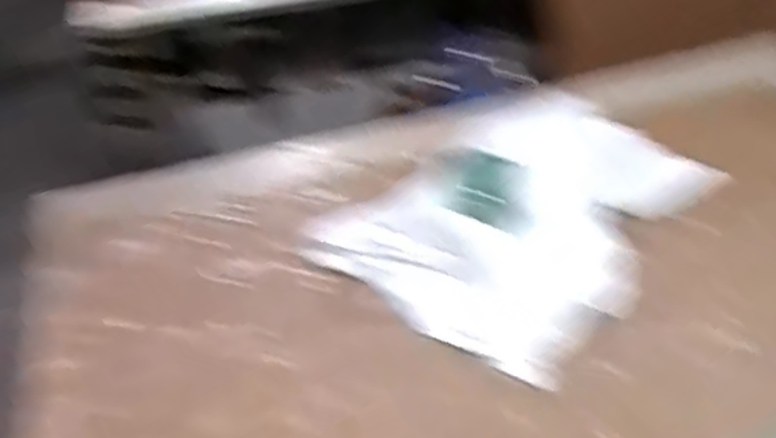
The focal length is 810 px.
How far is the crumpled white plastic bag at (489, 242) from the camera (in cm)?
77.0
